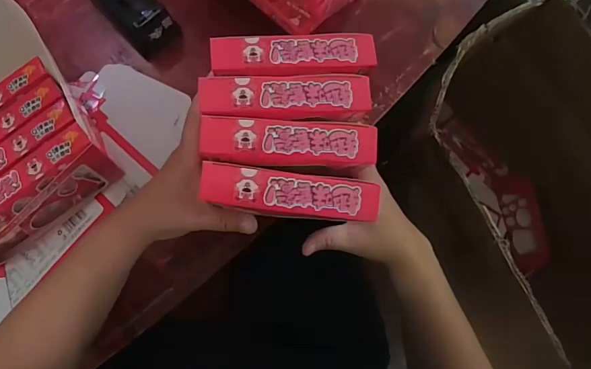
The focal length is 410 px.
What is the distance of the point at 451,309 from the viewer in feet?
1.313

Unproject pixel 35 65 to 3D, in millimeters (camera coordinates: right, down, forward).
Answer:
(-244, -114, 324)

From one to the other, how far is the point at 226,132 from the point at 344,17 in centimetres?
33.0

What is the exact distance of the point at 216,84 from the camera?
278 mm

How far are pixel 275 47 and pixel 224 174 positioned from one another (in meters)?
0.100

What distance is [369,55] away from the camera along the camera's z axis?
11.56 inches

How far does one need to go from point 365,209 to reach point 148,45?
362 millimetres

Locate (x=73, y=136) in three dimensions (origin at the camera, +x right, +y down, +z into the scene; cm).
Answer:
(-19.2, -4.1, 32.1)

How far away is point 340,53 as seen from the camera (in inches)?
11.45

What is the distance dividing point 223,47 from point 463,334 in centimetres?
36.4

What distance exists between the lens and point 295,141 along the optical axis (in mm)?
278

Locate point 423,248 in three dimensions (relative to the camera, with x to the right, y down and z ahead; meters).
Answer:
(0.135, 0.066, 0.414)

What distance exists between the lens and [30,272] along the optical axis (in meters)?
0.402

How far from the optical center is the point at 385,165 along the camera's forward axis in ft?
2.051

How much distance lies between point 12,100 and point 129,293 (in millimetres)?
253

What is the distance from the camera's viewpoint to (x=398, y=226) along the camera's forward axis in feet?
1.350

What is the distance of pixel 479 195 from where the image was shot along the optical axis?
1076 millimetres
